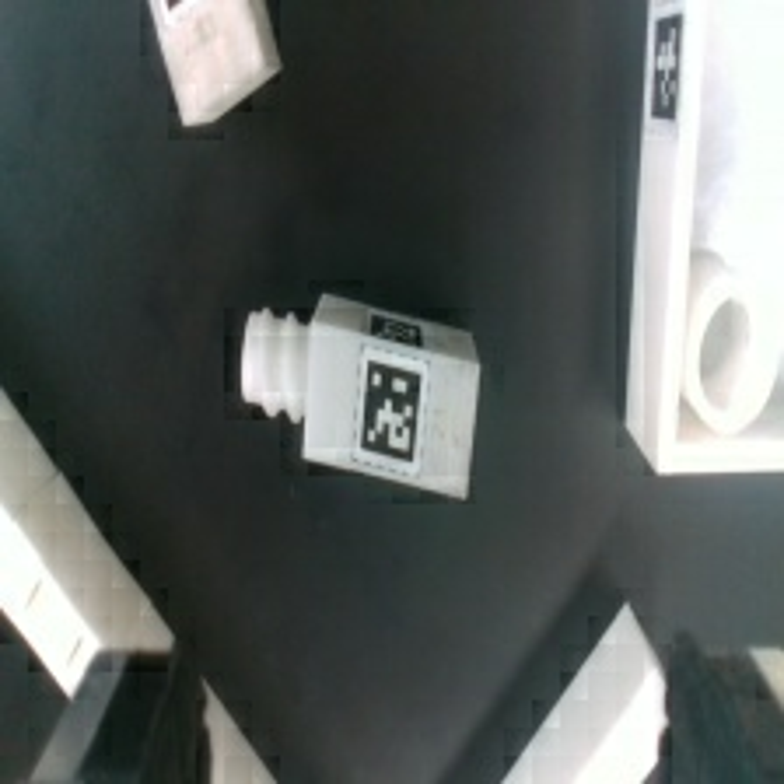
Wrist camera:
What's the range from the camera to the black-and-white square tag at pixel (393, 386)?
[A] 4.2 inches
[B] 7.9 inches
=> B
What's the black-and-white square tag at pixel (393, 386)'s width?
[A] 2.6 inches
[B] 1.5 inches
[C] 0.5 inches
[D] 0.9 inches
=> D
